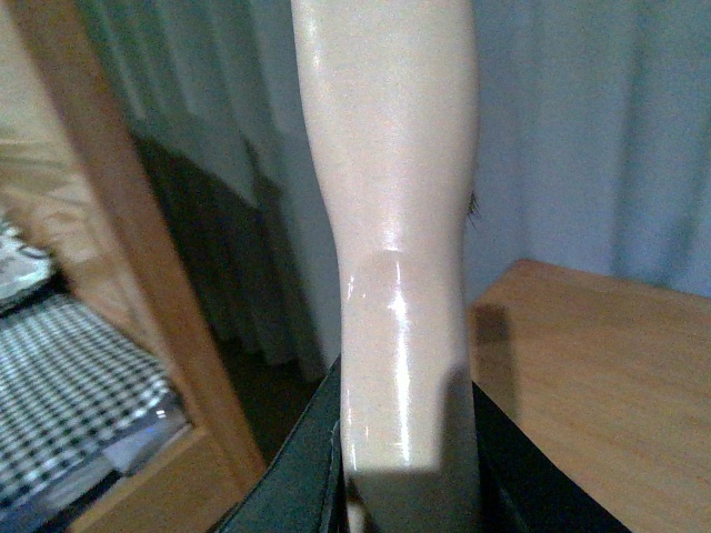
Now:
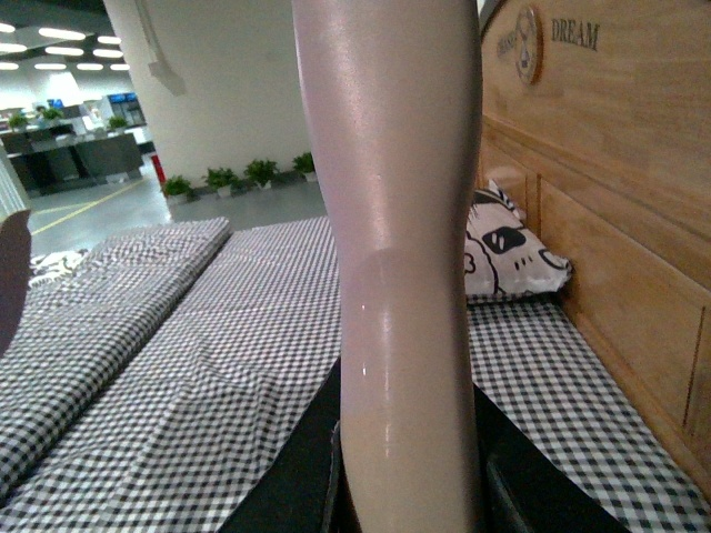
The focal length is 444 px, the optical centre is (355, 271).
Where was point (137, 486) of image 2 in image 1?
out of view
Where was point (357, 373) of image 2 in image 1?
moved
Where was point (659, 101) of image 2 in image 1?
out of view
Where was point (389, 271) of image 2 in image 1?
moved
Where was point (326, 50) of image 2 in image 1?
moved
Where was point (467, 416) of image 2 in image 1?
on the gripper
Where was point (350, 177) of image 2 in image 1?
moved
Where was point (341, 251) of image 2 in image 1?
moved
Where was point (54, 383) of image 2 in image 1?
out of view
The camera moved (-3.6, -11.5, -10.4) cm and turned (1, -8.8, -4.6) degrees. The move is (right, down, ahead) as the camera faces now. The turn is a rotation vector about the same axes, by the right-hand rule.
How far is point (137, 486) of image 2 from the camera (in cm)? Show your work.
In image 1: out of view, so can't triangulate
Depth by eye ~ 69.2 cm
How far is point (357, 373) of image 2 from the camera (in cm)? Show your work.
In image 1: it moved, so can't triangulate
Depth by eye ~ 7.5 cm
